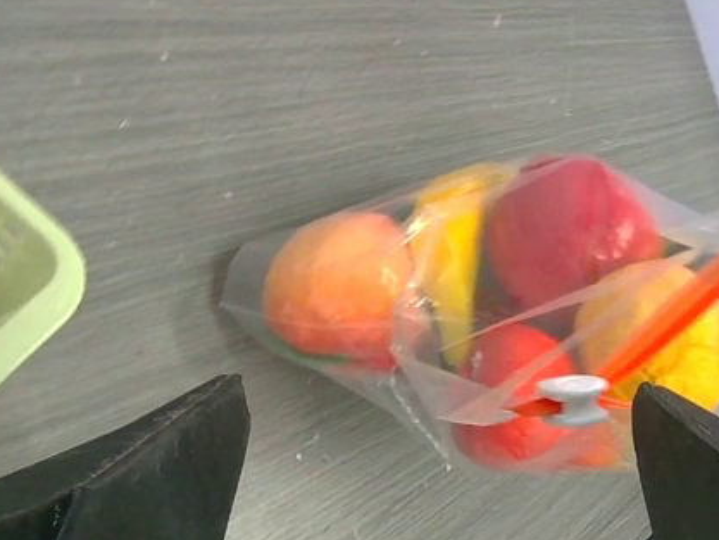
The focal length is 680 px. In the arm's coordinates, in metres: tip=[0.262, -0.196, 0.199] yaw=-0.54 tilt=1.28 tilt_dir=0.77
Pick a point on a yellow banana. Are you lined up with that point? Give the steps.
Yellow banana: at (450, 207)
Going straight down, the gripper lands at: (159, 451)
Gap right in the picture: about 0.073 m
Gap up in the picture: about 0.098 m
Picture right, in the arm's axes = (cos(yaw), sin(yaw)) = (cos(-0.54), sin(-0.54)) = (0.858, -0.514)
Picture up, in the arm's axes = (-sin(yaw), cos(yaw)) = (0.514, 0.858)
Move = gap right * picture right + gap up * picture up = 0.073 * (0.858, -0.514) + 0.098 * (0.514, 0.858) = (0.113, 0.047) m
Target = tip + move = (0.262, -0.196) + (0.113, 0.047) = (0.375, -0.149) m
Distance to move = sqrt(0.113^2 + 0.047^2) = 0.122 m
Lined up (within 0.02 m)? 0.122 >= 0.02, so no
